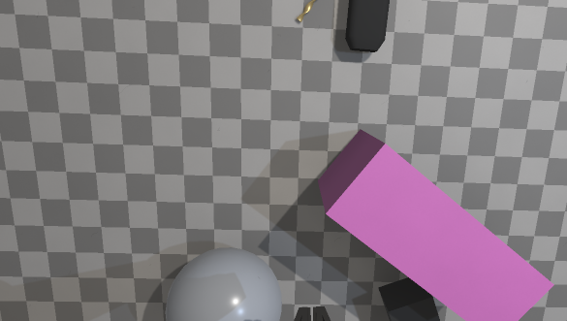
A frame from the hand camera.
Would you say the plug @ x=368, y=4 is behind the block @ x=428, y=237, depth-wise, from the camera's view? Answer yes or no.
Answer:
Yes.
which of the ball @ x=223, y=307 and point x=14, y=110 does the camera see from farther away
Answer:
Point x=14, y=110.
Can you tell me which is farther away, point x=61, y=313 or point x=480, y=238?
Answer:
Point x=61, y=313.
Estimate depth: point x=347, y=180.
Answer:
~17.5 centimetres.
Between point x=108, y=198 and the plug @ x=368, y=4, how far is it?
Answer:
~19.7 centimetres.
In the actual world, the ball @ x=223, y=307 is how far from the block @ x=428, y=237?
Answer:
~10.9 centimetres.
